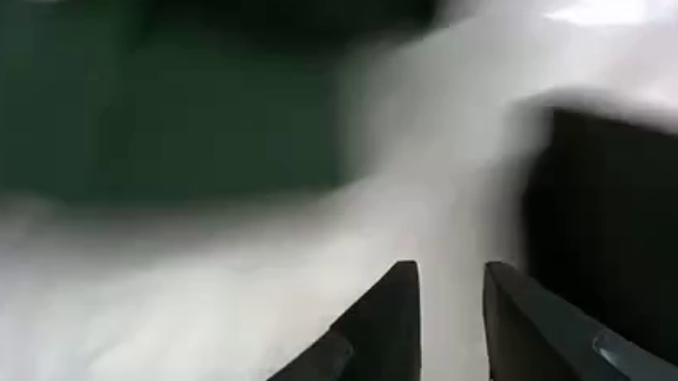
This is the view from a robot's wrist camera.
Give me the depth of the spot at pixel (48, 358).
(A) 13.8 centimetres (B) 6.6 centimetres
A
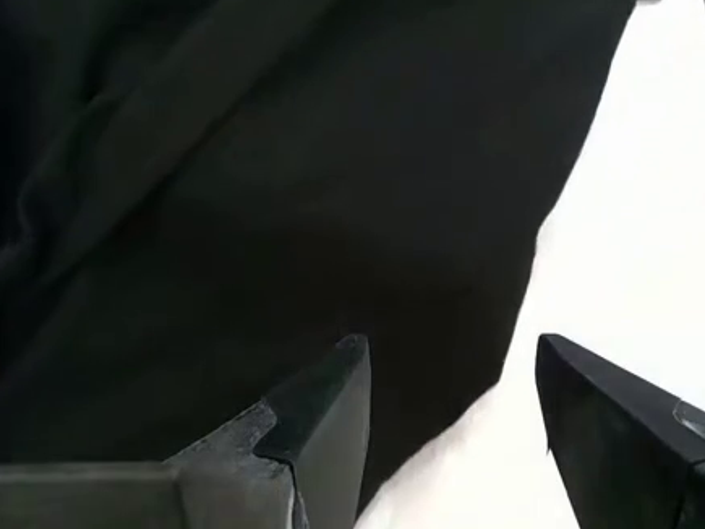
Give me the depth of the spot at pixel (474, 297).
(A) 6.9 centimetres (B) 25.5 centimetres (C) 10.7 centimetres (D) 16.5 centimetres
B
